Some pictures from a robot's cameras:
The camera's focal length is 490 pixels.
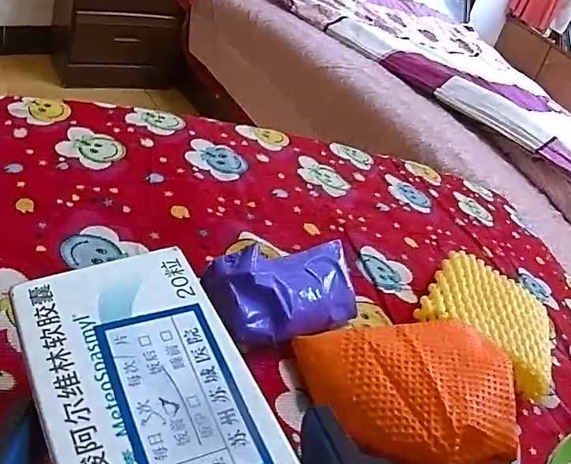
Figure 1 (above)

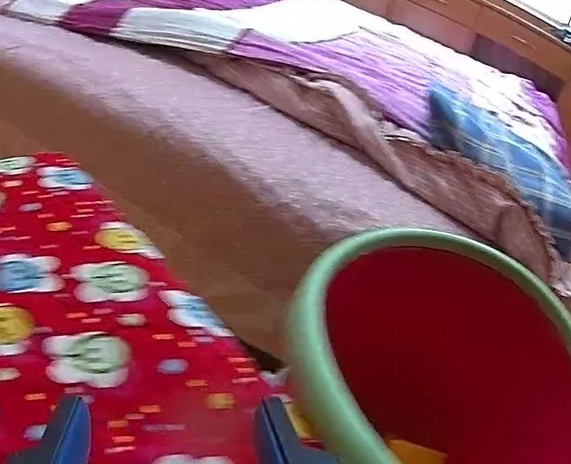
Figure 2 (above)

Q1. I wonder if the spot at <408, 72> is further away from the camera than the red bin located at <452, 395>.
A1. Yes.

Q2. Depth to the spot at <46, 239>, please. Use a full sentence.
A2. In camera coordinates, the spot at <46, 239> has a depth of 10.8 inches.

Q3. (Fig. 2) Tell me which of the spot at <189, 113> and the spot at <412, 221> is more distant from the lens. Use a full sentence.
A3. Comparing the spot at <189, 113> with the spot at <412, 221>, the object at greater depth is the spot at <189, 113>.

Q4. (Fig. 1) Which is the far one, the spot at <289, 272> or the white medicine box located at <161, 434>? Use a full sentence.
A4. Between the white medicine box located at <161, 434> and the spot at <289, 272>, the one that lies farther from the camera is the spot at <289, 272>.

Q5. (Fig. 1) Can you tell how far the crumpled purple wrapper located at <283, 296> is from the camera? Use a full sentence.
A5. The range from the camera to the crumpled purple wrapper located at <283, 296> is 6.9 inches.

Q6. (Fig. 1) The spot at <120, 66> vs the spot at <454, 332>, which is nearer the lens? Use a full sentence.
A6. Out of the spot at <120, 66> and the spot at <454, 332>, closest to the camera is the spot at <454, 332>.

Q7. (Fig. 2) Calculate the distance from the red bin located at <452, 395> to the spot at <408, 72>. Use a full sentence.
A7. The actual distance between the red bin located at <452, 395> and the spot at <408, 72> is close to 38.4 inches.

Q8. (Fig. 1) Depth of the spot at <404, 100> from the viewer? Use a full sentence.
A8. The photo places the spot at <404, 100> at a depth of 39.3 inches.

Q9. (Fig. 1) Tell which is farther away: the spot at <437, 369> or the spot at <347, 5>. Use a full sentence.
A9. Comparing the spot at <437, 369> with the spot at <347, 5>, the object at greater depth is the spot at <347, 5>.

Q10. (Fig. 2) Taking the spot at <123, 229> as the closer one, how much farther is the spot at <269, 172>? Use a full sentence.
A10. Behind the spot at <123, 229>, at a greater camera distance, sits the spot at <269, 172>, by 14.5 inches.

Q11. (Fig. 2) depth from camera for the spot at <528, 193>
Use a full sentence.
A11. The camera is separated from the spot at <528, 193> by 24.2 inches.

